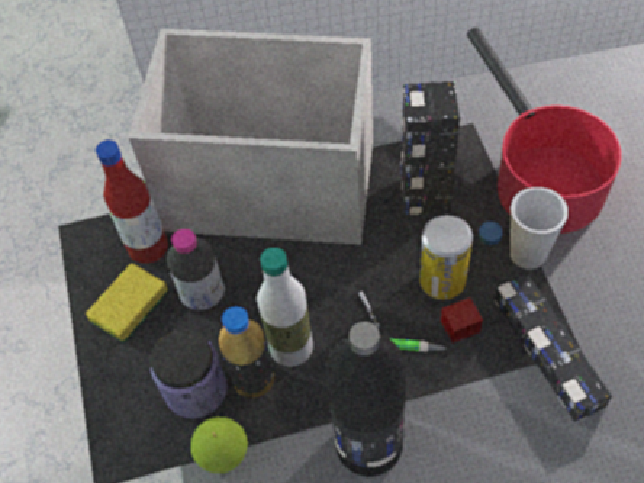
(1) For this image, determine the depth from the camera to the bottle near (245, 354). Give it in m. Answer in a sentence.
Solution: That's 1.09m.
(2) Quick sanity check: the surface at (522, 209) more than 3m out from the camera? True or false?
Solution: False.
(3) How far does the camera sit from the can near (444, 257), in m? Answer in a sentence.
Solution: The camera is 1.16m from the can near (444, 257).
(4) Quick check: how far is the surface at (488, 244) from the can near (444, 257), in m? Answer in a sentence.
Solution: The distance is about 0.17m.
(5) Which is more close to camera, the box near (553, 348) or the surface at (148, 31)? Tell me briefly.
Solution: The box near (553, 348), I think.
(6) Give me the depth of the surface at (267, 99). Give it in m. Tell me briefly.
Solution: Close to 1.36m.
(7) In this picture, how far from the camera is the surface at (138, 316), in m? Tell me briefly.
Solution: About 1.25m from the camera.
